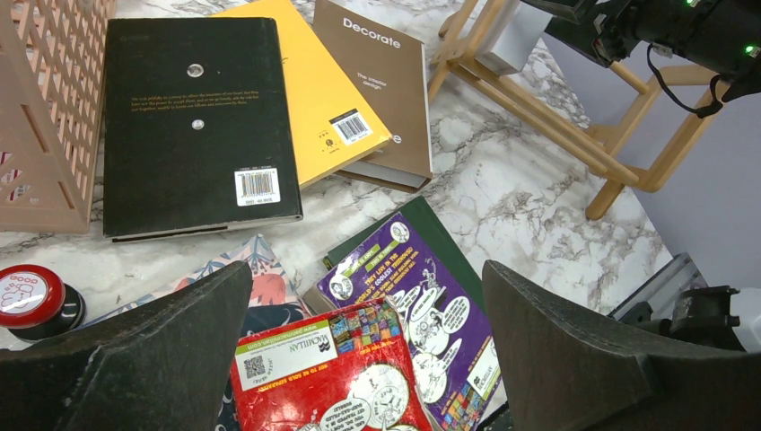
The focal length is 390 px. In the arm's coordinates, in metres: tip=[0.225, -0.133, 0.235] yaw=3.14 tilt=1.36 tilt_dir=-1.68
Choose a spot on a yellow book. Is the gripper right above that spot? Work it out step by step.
Yellow book: pixel (339, 132)
Spot straight below the gripper: (274, 335)
Gap right in the image ≈ 0.042 m
Gap up in the image ≈ 0.200 m
Image right, in the arm's axes = (cos(yaw), sin(yaw)) = (cos(3.14), sin(3.14)) = (-1.000, 0.002)
Image up, in the arm's axes = (-sin(yaw), cos(yaw)) = (-0.002, -1.000)
Move = gap right × image right + gap up × image up = 0.042 × (-1.000, 0.002) + 0.200 × (-0.002, -1.000) = (-0.042, -0.200) m
Target = tip + move = (0.225, -0.133) + (-0.042, -0.200) = (0.183, -0.333) m
Distance to move = √((-0.042)² + (-0.200)²) = 0.204 m
Lined up (within 0.02 m)? 0.204 ≥ 0.02, so no
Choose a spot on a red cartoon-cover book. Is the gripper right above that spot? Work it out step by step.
Red cartoon-cover book: pixel (323, 379)
Spot straight below the gripper: (274, 335)
Gap right in the image ≈ 0.038 m
Gap up in the image ≈ -0.027 m
Image right, in the arm's axes = (cos(yaw), sin(yaw)) = (cos(3.14), sin(3.14)) = (-1.000, 0.002)
Image up, in the arm's axes = (-sin(yaw), cos(yaw)) = (-0.002, -1.000)
Move = gap right × image right + gap up × image up = 0.038 × (-1.000, 0.002) + (-0.027) × (-0.002, -1.000) = (-0.038, 0.027) m
Target = tip + move = (0.225, -0.133) + (-0.038, 0.027) = (0.187, -0.106) m
Distance to move = √((-0.038)² + 0.027²) = 0.047 m
Lined up (within 0.02 m)? 0.047 ≥ 0.02, so no
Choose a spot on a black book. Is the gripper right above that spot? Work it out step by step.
Black book: pixel (199, 172)
Spot straight below the gripper: (274, 335)
Gap right in the image ≈ -0.071 m
Gap up in the image ≈ 0.132 m
Image right, in the arm's axes = (cos(yaw), sin(yaw)) = (cos(3.14), sin(3.14)) = (-1.000, 0.002)
Image up, in the arm's axes = (-sin(yaw), cos(yaw)) = (-0.002, -1.000)
Move = gap right × image right + gap up × image up = -0.071 × (-1.000, 0.002) + 0.132 × (-0.002, -1.000) = (0.071, -0.132) m
Target = tip + move = (0.225, -0.133) + (0.071, -0.132) = (0.296, -0.265) m
Distance to move = √(0.071² + (-0.132)²) = 0.150 m
Lined up (within 0.02 m)? 0.150 ≥ 0.02, so no
